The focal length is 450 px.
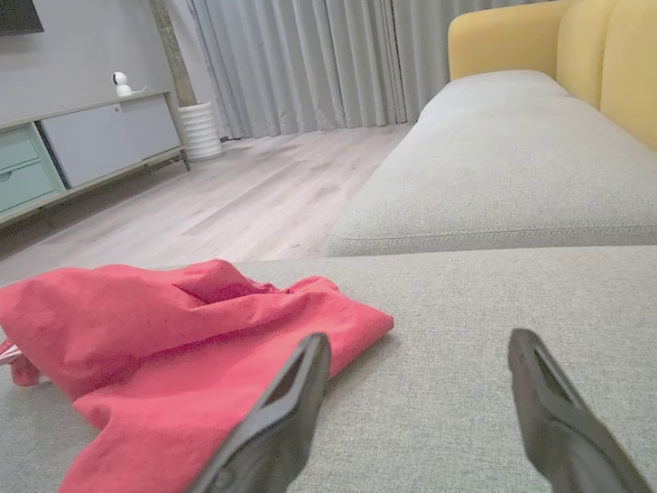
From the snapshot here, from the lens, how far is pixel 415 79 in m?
3.567

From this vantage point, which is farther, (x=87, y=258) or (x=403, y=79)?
(x=403, y=79)

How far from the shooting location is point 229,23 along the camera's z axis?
3.862 m

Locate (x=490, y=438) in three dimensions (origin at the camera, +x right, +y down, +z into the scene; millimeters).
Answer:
(79, 94, 200)

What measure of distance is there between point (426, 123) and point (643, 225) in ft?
2.835

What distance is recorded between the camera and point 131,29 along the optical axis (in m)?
3.310

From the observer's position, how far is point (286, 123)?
4.046m

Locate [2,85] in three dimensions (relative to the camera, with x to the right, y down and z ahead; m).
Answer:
(-1.565, -0.768, 2.536)

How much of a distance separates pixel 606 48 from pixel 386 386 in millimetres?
1470

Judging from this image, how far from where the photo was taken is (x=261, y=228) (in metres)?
1.846

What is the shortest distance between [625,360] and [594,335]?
0.028 metres

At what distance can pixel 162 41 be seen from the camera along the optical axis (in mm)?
3429

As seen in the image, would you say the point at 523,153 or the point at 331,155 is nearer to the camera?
the point at 523,153

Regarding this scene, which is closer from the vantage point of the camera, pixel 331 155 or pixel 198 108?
pixel 331 155

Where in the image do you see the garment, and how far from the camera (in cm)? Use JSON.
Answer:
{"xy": [179, 354], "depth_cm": 28.7}

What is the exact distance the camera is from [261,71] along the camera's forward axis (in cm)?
393.6

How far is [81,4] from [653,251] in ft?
11.219

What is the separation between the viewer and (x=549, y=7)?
7.775 ft
